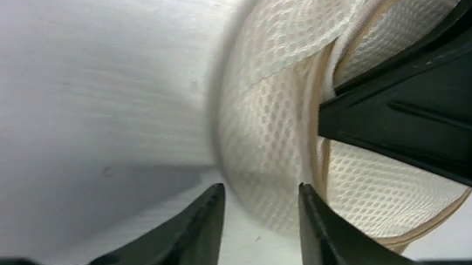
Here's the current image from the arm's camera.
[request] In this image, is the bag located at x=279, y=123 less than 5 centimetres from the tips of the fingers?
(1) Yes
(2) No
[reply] (1)
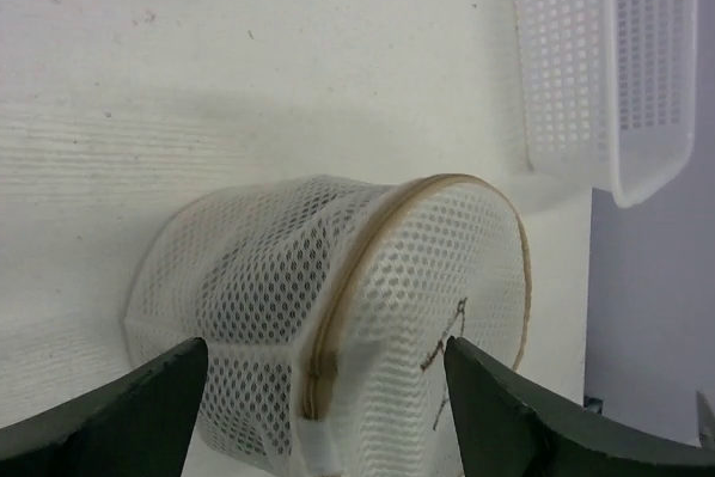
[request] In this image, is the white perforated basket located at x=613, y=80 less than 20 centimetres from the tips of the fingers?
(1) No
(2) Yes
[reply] (1)
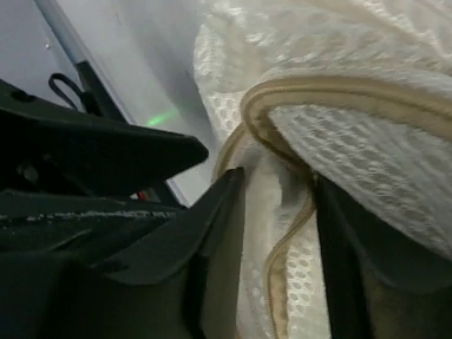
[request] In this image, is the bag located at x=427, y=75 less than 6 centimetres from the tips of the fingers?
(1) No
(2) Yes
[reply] (1)
